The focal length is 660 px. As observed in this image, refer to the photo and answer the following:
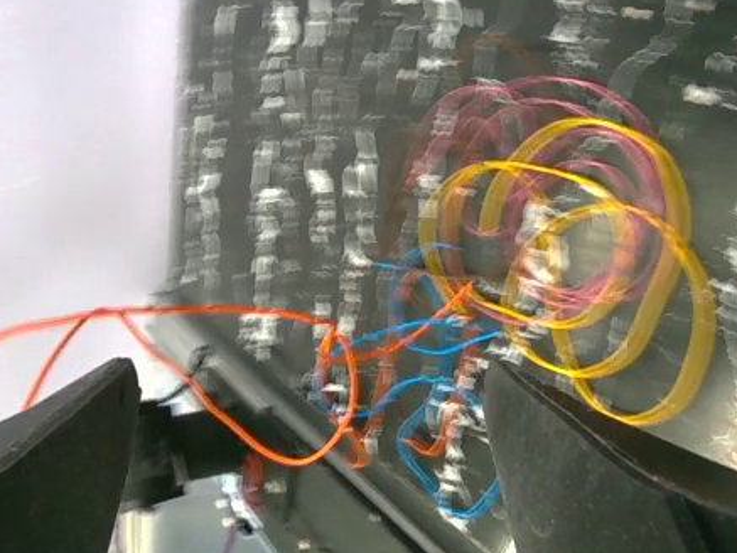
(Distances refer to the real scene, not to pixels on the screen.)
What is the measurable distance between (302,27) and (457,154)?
0.686ft

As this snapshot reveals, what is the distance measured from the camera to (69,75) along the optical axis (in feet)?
2.39

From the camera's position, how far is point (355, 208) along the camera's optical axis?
46.9 cm

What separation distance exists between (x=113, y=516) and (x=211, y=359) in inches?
23.06

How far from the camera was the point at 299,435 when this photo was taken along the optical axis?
21.83 inches

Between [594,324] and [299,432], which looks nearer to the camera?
[594,324]

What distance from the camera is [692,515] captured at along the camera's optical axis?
0.07 metres

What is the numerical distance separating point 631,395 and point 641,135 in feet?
0.37

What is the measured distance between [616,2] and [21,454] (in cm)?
30.2

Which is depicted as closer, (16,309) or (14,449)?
(14,449)

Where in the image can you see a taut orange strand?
(194, 329)

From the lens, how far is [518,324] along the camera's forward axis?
1.159 feet

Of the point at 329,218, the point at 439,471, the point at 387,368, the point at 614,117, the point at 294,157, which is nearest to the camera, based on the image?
the point at 614,117

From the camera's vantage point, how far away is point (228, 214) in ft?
2.12

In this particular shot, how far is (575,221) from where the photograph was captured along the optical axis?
0.32m

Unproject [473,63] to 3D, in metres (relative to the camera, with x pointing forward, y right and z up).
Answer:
(0.371, 0.057, 0.118)

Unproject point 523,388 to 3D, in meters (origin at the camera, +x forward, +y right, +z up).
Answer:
(0.123, 0.028, -0.020)

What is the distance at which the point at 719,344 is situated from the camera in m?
0.27
